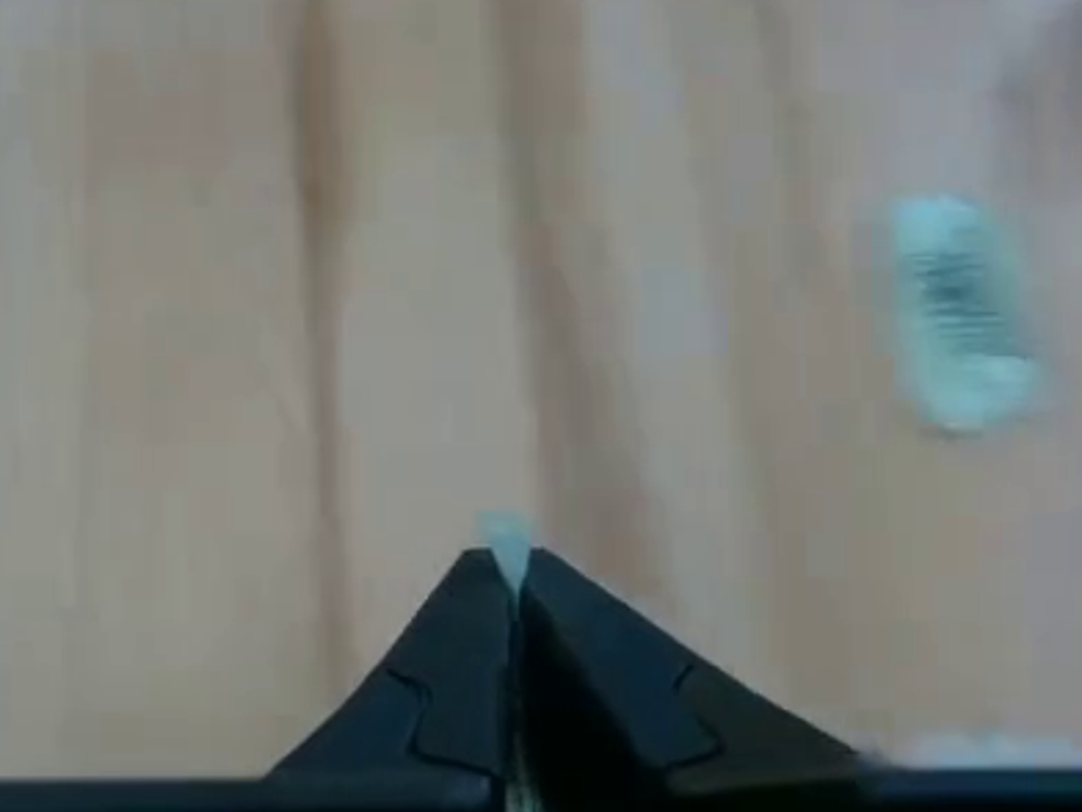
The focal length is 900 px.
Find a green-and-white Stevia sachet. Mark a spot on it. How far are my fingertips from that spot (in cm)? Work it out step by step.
Where the fingertips would meet: pixel (498, 578), depth ≈ 11.0 cm
Green-and-white Stevia sachet: pixel (970, 360), depth ≈ 20.2 cm
Ahead = object depth - fingertip depth = 20.2 - 11.0 = 9.2 cm
Right of the fingertips ≈ 11.6 cm
Down from the fingertips ≈ -3.3 cm
Straight-line distance = √(ahead² + right² + down²) = √(9.2² + 11.6² + (-3.3)²) = 15.2 cm
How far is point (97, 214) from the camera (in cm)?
19.1
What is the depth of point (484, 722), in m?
0.065
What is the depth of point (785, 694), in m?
0.180
